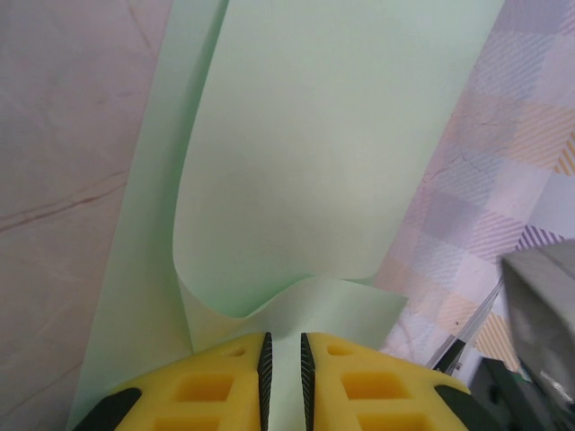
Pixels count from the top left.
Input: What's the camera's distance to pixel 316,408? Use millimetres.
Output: Approximately 66 mm
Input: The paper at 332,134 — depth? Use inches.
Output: Approximately 3 in
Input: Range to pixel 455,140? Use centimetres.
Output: Approximately 14 cm
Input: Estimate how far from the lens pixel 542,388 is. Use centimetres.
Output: Approximately 11 cm
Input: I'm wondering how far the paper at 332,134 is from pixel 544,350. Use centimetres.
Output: Approximately 8 cm
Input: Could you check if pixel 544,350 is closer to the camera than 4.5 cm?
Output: Nope
